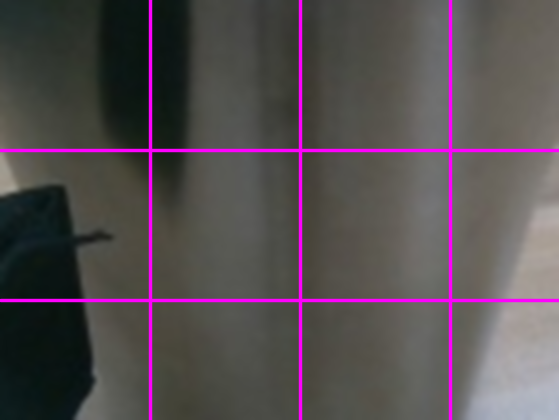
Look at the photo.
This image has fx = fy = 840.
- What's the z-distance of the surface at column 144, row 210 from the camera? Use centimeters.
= 10.5
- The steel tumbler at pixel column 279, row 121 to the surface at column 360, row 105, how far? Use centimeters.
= 0.9
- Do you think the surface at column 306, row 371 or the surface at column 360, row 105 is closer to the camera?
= surface at column 360, row 105
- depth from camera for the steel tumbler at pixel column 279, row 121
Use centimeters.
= 9.5
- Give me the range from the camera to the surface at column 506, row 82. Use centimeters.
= 9.9
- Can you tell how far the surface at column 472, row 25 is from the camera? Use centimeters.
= 8.9
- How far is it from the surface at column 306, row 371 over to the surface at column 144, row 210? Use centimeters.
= 4.4
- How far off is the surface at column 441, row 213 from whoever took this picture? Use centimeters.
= 11.2
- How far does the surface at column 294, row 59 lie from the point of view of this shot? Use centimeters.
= 8.9
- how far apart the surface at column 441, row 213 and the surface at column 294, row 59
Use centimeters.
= 3.5
